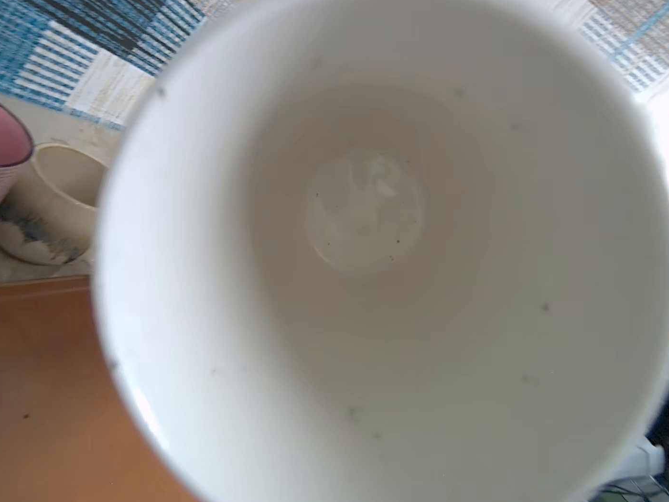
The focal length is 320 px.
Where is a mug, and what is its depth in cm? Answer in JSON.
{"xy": [43, 221], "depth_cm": 27.2}
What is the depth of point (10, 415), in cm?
22.5
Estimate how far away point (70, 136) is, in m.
0.474
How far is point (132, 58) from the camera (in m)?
0.550
